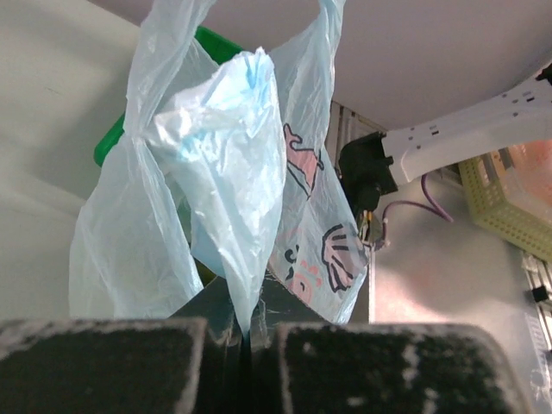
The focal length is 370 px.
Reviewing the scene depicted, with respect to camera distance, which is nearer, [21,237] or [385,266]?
[21,237]

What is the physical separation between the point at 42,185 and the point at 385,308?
19.87 inches

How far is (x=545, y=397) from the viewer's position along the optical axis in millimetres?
617

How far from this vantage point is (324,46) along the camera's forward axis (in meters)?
0.243

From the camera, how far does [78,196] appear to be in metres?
0.449

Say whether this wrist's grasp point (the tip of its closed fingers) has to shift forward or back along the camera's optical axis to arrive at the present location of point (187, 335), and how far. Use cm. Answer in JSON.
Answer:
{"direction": "back", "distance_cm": 11.4}

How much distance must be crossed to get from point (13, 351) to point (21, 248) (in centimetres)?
44.0

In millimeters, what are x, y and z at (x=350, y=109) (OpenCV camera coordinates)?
(165, -217, 841)

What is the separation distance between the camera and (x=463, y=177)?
0.871 m

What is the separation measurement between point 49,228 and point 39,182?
0.222ft

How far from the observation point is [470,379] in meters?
0.032

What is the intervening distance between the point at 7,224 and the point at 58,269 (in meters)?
0.078

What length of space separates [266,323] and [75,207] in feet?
1.440

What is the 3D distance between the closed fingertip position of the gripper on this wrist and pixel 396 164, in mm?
394

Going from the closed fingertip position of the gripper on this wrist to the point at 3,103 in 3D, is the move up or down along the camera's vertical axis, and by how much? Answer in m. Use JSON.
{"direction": "up", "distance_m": 0.158}

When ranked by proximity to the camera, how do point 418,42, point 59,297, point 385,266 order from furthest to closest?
point 418,42 > point 385,266 > point 59,297

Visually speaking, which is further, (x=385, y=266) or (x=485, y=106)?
(x=385, y=266)

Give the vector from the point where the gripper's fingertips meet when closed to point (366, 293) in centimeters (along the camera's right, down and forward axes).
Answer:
(14.7, 11.1, 41.9)

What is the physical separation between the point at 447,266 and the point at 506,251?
0.208 m

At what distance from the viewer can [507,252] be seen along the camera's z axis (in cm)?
80.3

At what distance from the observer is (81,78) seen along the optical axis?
1.818ft

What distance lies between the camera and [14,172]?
1.406 ft

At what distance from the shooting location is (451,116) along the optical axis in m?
0.493

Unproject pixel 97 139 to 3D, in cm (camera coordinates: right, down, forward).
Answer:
(-25.2, -9.6, 50.7)

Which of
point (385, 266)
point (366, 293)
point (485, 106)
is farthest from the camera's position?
point (385, 266)

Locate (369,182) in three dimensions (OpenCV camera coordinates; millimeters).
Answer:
(127, -34, 520)
